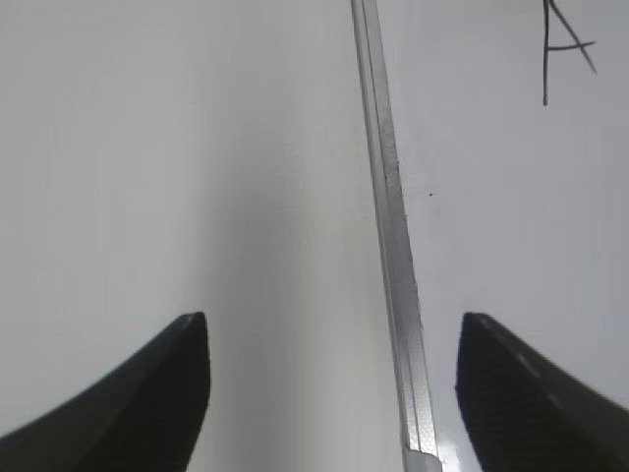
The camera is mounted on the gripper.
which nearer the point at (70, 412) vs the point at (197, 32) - The point at (70, 412).
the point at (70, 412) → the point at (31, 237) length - 33.7cm.
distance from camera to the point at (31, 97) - 40.4cm.
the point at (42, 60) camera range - 41.5cm.
